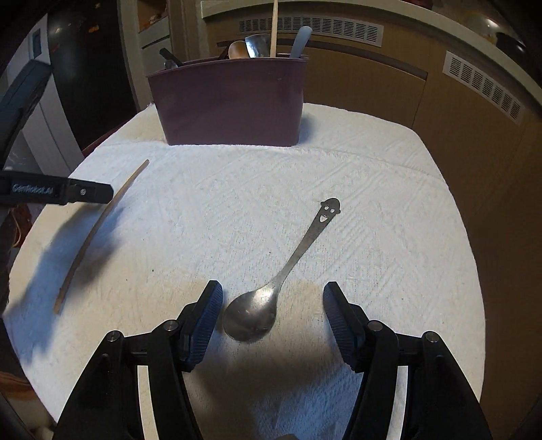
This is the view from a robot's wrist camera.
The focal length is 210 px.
The real-world distance between the white towel at (237, 210) and the metal spoon at (268, 298) is approximately 0.08 metres.
The real-world distance between the spot at pixel (318, 295) and the spot at pixel (159, 108) is approximately 0.27 metres.
The real-world distance between the spot at pixel (165, 313) and the spot at pixel (238, 56) is approximately 0.28 metres.
The real-world distance between the spot at pixel (227, 399) and the spot at pixel (445, 187) is approximately 0.32 metres.
Relative to the camera, the metal spoon at (268, 298) sits at a depth of 0.13 metres.
In this photo, of the white towel at (237, 210) and the spot at pixel (265, 331), the more distant one is the white towel at (237, 210).
The photo places the spot at pixel (445, 187) at a depth of 0.20 metres.
